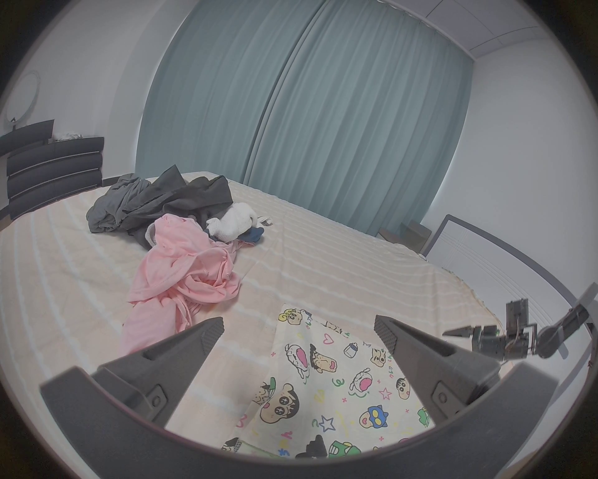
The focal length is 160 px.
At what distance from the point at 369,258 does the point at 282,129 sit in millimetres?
1196

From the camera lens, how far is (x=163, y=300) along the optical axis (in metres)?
0.168

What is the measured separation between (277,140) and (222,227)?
3.947 ft

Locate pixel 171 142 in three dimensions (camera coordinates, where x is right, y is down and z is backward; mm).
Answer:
(-1361, -1029, -1278)

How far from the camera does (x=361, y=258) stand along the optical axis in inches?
28.40

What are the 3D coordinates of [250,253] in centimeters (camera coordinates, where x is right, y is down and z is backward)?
(-13.4, 3.9, -44.1)

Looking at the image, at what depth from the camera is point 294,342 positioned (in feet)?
0.735

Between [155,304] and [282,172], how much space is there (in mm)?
1355

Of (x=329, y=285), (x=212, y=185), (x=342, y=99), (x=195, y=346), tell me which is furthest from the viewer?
(x=342, y=99)

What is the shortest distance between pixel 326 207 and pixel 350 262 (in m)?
0.876

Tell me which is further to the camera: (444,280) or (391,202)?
(391,202)

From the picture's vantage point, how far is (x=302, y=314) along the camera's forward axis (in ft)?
0.989

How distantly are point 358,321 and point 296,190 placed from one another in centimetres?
122.5

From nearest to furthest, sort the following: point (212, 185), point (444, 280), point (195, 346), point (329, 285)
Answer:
1. point (195, 346)
2. point (212, 185)
3. point (329, 285)
4. point (444, 280)

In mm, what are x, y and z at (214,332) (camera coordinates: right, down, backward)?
(-50, 56, -81)

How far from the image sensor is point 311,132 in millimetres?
1176

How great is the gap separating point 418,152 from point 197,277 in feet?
5.813

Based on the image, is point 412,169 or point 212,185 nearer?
point 212,185

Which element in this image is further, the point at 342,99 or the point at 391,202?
the point at 391,202

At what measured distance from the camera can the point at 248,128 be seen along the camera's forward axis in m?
1.186

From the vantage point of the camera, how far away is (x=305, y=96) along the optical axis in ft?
3.449

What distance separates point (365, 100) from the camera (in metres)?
1.016

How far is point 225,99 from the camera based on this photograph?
108.8 cm
